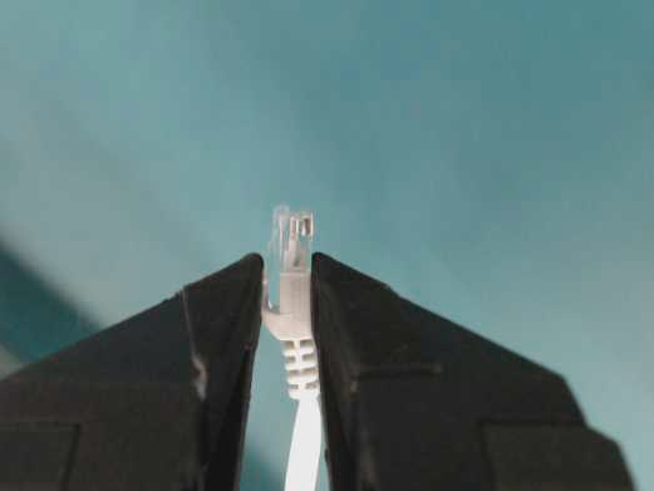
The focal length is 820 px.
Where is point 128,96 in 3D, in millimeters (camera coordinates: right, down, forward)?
(-55, -42, 227)

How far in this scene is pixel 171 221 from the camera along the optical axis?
0.747 feet

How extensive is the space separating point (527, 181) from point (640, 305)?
1.83 inches

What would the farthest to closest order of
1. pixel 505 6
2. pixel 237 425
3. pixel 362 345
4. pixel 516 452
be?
1. pixel 505 6
2. pixel 237 425
3. pixel 362 345
4. pixel 516 452

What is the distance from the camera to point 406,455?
0.079 m

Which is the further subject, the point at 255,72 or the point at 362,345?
the point at 255,72

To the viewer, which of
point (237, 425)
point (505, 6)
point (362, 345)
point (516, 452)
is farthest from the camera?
point (505, 6)

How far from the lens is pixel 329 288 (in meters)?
0.129

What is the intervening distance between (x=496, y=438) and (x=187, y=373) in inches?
1.40

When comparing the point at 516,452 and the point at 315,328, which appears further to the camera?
the point at 315,328

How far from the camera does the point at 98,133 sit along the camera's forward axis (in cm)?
22.7

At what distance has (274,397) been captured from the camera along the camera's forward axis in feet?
0.748

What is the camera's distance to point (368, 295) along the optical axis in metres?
0.124

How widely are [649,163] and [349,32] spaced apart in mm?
90

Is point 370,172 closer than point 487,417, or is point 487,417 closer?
point 487,417

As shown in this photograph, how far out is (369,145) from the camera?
8.97 inches

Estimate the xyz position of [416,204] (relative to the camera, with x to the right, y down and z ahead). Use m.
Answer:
(0.025, -0.012, 0.229)

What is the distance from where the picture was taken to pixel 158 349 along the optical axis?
0.100 metres

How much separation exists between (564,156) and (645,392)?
70mm

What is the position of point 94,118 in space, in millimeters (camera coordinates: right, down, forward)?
(-65, -36, 226)

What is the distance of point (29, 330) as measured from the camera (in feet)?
0.745

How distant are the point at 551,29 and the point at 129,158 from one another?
12.2 cm

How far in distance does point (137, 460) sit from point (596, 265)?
178 mm
